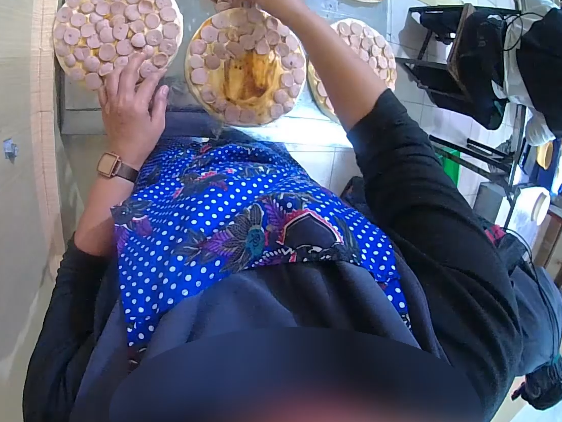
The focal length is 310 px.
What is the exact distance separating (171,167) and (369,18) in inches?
19.07

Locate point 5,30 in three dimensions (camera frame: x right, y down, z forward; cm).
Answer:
(-31.9, -22.5, 21.6)

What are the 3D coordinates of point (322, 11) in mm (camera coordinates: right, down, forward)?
(99, -358, 487)

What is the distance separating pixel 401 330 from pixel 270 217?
12.8 cm

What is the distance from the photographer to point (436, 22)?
1436 millimetres

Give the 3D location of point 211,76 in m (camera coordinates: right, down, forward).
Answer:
(-0.102, -0.211, 0.448)

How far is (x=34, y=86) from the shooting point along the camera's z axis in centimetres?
35.0

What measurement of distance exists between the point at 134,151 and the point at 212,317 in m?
0.267

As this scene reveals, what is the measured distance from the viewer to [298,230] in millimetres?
230

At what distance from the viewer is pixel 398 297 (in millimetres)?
207

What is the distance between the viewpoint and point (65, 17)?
319 millimetres

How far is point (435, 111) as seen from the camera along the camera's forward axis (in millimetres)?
1686

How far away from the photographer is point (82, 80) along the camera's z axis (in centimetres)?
37.5

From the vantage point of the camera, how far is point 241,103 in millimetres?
483

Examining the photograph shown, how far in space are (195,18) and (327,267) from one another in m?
0.436

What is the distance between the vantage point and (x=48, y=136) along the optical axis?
396 millimetres
